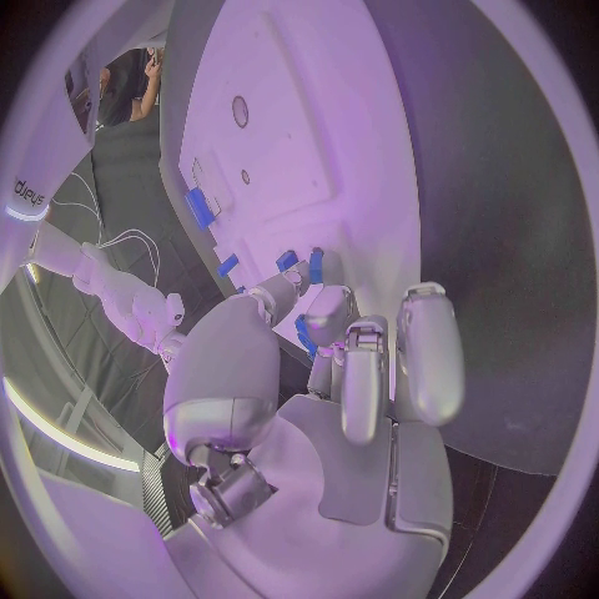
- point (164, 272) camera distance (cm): 92.3
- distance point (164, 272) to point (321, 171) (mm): 1269
